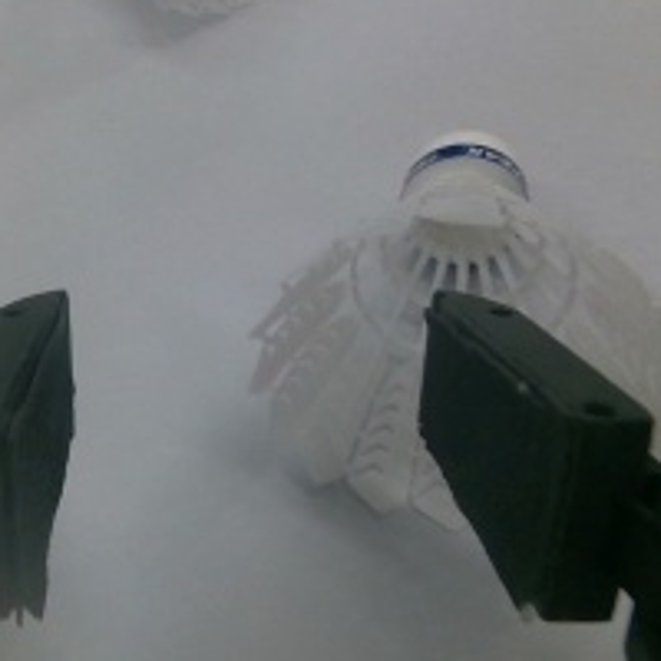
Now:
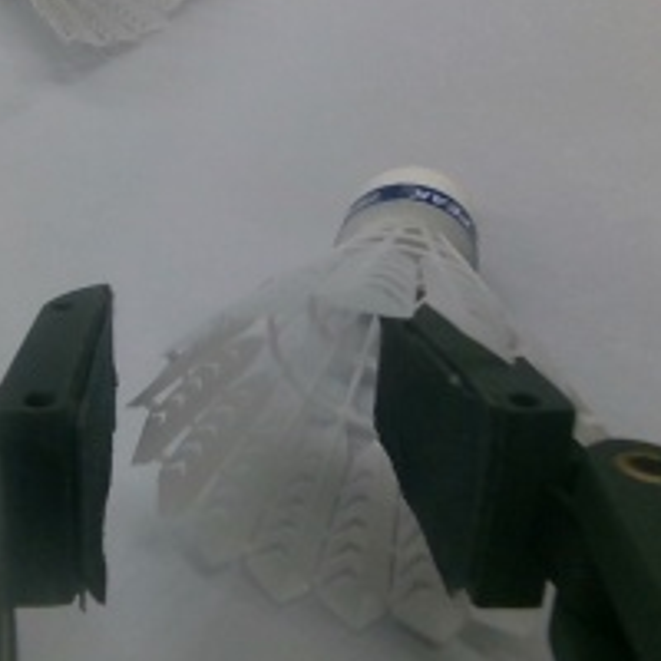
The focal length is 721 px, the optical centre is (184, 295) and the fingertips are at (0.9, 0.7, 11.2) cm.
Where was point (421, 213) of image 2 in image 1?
[476, 168]
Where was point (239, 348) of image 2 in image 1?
[329, 291]
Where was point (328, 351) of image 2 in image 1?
[401, 296]
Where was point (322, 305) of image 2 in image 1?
[392, 256]
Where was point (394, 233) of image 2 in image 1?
[453, 188]
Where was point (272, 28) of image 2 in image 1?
[351, 7]
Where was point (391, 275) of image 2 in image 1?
[451, 226]
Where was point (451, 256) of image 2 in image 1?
[500, 204]
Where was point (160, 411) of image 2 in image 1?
[271, 344]
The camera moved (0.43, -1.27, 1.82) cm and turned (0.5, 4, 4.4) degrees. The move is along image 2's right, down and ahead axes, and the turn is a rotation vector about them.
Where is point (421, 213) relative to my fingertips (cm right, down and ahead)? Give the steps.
In image 1: (476, 168)
Lens distortion: small
With the camera's turn undone = (476, 168) rotated by (-0.5, -4, -4.4) degrees = (409, 158)
Shift in y = 158 − 213 = -55 px
Pixels from centre = 158 − 295 = -137 px
Depth = (focal length × move down − pixels from centre × move ahead) ÷ shift = (721 × (-1.27) − (-137) × 1.82) ÷ (-55) = (-915.67 − (-249.34)) ÷ (-55) = -666.33 ÷ (-55) = 12.1 cm
Right of the camera = (x − centre x) × depth ÷ focal length = (421 − 184) × 12.1 ÷ 721 = 4.0 cm
Down from the camera = (y − centre y) × depth ÷ focal length = (213 − 295) × 12.1 ÷ 721 = -1.4 cm
Offset = (right, down, depth) − fingertips = (4.0, -1.4, 12.1) − (0.9, 0.7, 11.2) = (3.1, -2.1, 0.9) cm
Between the fingers? maybe
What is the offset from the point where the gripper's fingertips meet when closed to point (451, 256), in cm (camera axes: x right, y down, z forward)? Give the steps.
In image 1: (500, 204)
Lens distortion: small
With the camera's turn undone = (500, 204) rotated by (-0.5, -4, -4.4) degrees = (434, 191)
Shift in y = 191 − 256 = -65 px
Pixels from centre = 191 − 295 = -104 px
Depth = (focal length × move down − pixels from centre × move ahead) ÷ shift = (721 × (-1.27) − (-104) × 1.82) ÷ (-65) = (-915.67 − (-189.28)) ÷ (-65) = -726.39 ÷ (-65) = 11.2 cm
Right of the camera = (x − centre x) × depth ÷ focal length = (451 − 184) × 11.2 ÷ 721 = 4.1 cm
Down from the camera = (y − centre y) × depth ÷ focal length = (256 − 295) × 11.2 ÷ 721 = -0.6 cm
Offset = (right, down, depth) − fingertips = (4.1, -0.6, 11.2) − (0.9, 0.7, 11.2) = (3.2, -1.3, 0.0) cm
Between the fingers? maybe
